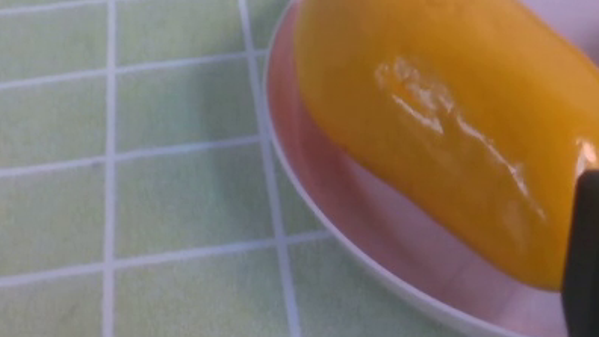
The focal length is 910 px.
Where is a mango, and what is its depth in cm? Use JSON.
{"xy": [431, 74], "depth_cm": 23.3}
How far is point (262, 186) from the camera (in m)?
0.28
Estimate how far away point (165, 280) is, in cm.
25.3
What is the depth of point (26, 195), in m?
0.28
